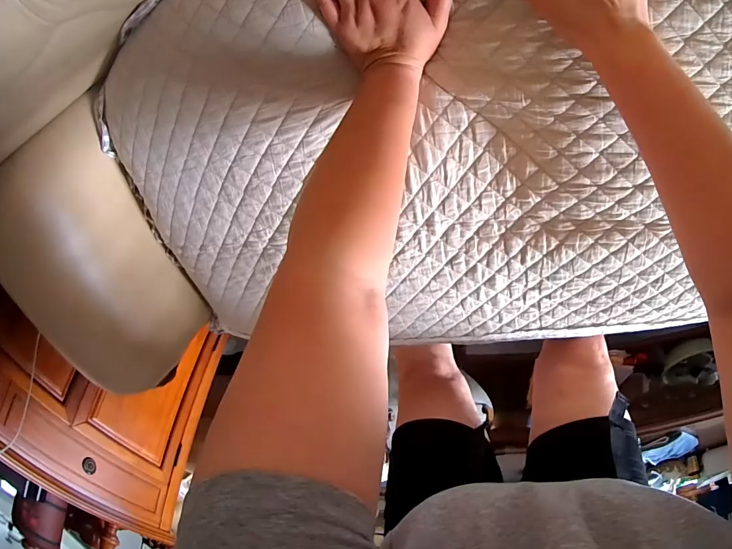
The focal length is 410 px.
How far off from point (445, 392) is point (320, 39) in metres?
0.589

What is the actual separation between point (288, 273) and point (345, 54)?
24.5cm

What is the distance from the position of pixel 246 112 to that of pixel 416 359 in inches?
21.47

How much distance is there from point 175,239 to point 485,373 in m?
1.095

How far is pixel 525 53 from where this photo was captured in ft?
0.993

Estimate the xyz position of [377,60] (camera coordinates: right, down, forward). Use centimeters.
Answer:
(0.3, -20.4, 35.7)

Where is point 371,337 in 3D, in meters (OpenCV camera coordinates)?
(0.002, 0.039, 0.249)

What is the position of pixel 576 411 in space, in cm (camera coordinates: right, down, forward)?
(30.5, 21.9, 53.6)

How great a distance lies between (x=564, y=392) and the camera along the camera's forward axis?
0.546 metres

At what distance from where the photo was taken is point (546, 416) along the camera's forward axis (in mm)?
561

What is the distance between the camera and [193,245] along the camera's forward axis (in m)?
0.558

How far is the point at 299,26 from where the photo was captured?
1.096ft

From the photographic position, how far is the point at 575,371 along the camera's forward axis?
0.563 meters

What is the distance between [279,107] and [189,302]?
42.2cm

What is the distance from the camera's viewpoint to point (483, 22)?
30.3cm

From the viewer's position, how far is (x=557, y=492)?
241mm

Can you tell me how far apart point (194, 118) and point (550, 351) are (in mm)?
643

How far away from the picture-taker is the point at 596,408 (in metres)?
0.526
